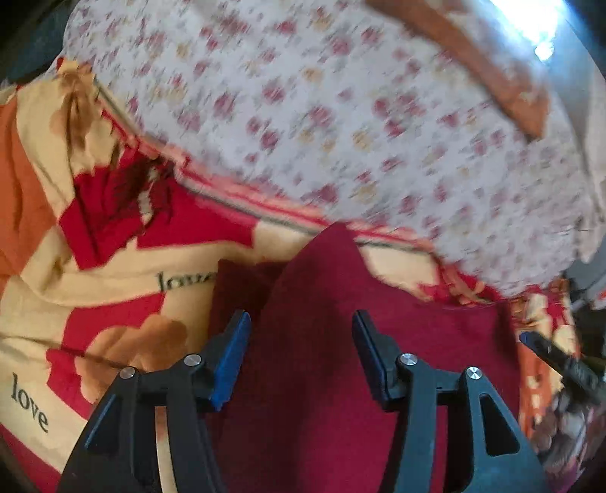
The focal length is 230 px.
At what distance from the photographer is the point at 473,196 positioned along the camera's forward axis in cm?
28.7

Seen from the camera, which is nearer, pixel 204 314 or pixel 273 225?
pixel 204 314

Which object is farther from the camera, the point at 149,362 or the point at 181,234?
the point at 181,234

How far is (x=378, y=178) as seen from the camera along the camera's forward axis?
0.265 meters

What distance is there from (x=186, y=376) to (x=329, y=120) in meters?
0.271

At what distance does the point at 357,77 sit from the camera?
8.61 inches

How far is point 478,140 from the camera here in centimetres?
25.1

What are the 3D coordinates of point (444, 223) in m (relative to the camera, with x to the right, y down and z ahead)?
(0.210, -0.045, 0.299)

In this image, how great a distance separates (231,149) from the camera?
0.772 feet

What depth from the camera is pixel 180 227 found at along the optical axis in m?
0.216

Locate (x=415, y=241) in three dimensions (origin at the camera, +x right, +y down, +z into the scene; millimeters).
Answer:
(157, -18, 299)

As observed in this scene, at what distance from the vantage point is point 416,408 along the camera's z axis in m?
0.051

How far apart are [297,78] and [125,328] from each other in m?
0.308

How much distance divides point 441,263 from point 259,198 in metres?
0.283

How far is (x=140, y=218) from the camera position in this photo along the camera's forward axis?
189 mm

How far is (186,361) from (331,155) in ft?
0.814

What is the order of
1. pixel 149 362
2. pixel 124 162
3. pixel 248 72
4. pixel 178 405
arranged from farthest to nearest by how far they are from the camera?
pixel 248 72 → pixel 124 162 → pixel 149 362 → pixel 178 405

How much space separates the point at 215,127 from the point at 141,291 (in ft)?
0.617

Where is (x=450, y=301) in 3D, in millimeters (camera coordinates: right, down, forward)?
(236, 76, 314)

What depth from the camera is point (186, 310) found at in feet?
0.529

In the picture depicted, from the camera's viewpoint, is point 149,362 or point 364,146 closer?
point 149,362

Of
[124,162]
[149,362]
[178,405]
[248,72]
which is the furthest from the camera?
[248,72]

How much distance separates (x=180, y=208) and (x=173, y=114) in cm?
11.7
